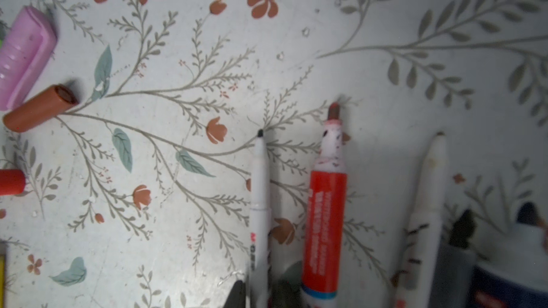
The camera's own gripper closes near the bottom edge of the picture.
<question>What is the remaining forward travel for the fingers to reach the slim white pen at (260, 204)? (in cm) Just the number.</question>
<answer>1.4</answer>
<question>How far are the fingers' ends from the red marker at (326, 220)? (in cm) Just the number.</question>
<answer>4.6</answer>
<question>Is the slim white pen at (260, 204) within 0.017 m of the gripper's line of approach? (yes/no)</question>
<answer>No.</answer>
